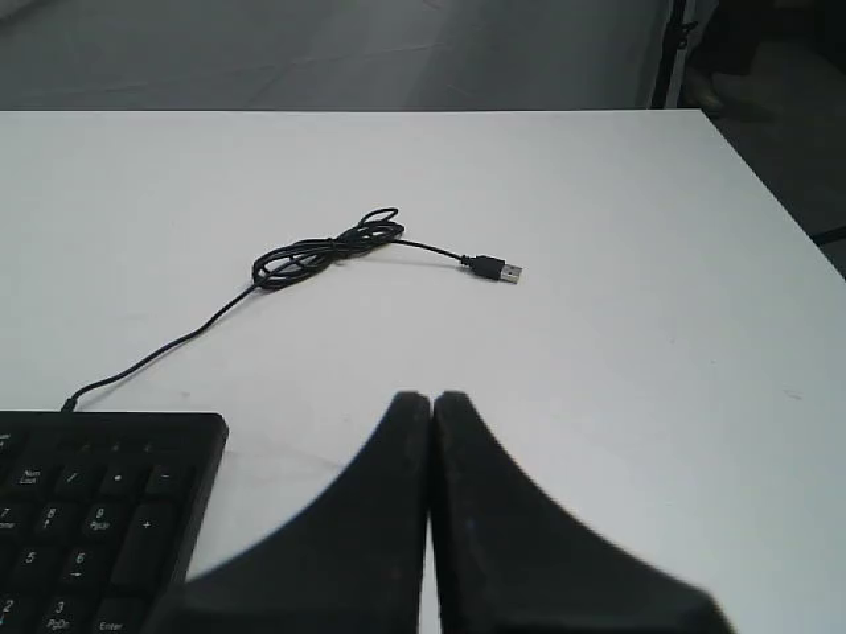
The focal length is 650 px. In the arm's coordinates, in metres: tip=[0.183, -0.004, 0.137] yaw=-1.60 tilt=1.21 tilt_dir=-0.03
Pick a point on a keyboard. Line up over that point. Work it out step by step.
Keyboard: pixel (93, 515)
Where the gripper would land: below the picture
Error right in the picture ≈ -0.126 m
Error up in the picture ≈ 0.064 m
Picture right, in the arm's axes = (cos(yaw), sin(yaw)) = (cos(-1.60), sin(-1.60)) = (-0.029, -1.000)
Picture up, in the arm's axes = (-sin(yaw), cos(yaw)) = (1.000, -0.029)
Move = error right · picture right + error up · picture up = -0.126 · (-0.029, -1.000) + 0.064 · (1.000, -0.029) = (0.068, 0.124) m
Goal = tip + move = (0.183, -0.004) + (0.068, 0.124) = (0.251, 0.120) m
Length of the move = √(0.068² + 0.124²) = 0.141 m
Lined up before the move (within 0.02 m)? 0.141 ≥ 0.02, so no
